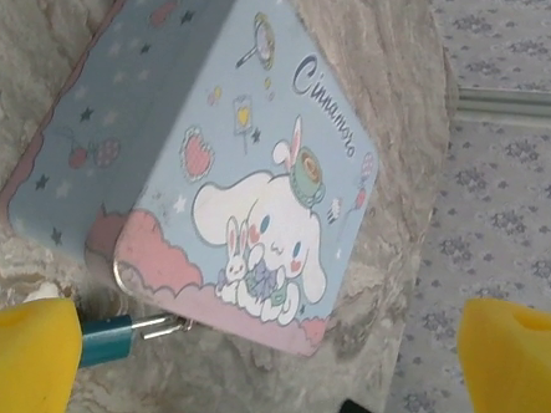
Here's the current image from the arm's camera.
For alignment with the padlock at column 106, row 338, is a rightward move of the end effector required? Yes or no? No.
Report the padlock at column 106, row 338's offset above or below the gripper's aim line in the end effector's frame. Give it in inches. 4.1 down
